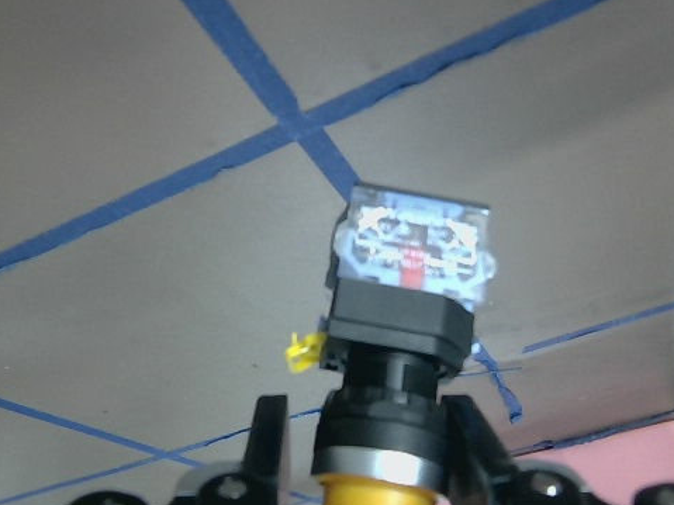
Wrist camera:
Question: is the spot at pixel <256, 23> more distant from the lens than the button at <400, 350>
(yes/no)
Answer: Yes.

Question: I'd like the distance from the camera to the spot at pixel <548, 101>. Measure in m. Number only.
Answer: 0.216

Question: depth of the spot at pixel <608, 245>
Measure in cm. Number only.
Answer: 30.1

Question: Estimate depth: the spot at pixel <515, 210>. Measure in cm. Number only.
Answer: 26.7

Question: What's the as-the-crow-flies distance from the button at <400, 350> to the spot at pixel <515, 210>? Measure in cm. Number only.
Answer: 14.5

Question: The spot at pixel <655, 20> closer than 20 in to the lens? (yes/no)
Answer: Yes.

